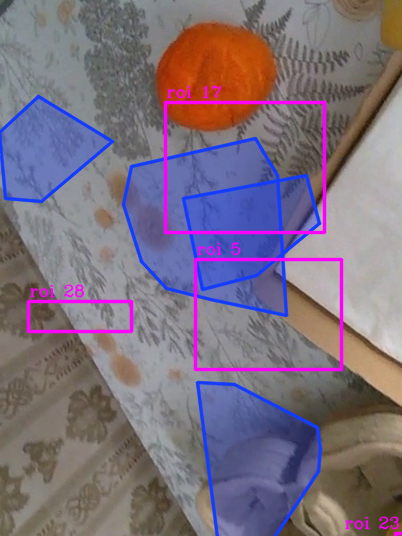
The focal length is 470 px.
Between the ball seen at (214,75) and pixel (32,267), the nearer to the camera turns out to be the ball seen at (214,75).
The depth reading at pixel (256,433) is 0.454 m.
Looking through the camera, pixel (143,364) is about 0.495 m away.
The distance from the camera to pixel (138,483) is 0.565 m.
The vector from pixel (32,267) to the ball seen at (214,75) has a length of 0.351 m.
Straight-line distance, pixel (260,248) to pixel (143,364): 0.202 m.
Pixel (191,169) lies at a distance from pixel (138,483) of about 0.397 m.
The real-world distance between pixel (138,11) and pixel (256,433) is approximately 0.377 m.
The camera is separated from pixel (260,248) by 0.371 m.
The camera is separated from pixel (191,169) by 0.375 m.
